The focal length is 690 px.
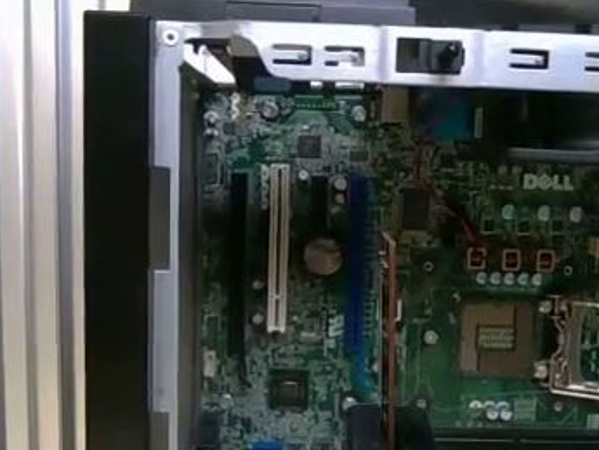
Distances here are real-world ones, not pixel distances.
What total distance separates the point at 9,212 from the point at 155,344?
0.204 meters

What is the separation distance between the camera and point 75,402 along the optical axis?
0.386 metres

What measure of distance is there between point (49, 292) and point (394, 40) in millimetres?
263

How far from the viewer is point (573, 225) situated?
356 millimetres

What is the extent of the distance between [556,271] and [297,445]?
0.168 meters

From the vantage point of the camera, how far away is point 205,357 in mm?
368

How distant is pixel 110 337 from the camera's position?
21.0cm

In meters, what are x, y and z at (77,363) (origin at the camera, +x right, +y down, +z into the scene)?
(-0.123, 0.077, 0.385)

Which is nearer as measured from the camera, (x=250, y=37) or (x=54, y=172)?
(x=250, y=37)

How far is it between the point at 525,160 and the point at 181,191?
0.354 ft

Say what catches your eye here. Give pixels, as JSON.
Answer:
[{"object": "ram", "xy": [386, 320]}]

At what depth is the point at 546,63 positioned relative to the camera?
195 mm

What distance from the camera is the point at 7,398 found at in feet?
1.273

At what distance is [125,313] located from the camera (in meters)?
0.209

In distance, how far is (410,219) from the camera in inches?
14.07

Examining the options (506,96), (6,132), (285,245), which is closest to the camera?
(506,96)

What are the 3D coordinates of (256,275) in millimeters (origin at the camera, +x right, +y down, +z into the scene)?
(-22, 26, 358)

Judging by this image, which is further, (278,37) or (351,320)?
(351,320)
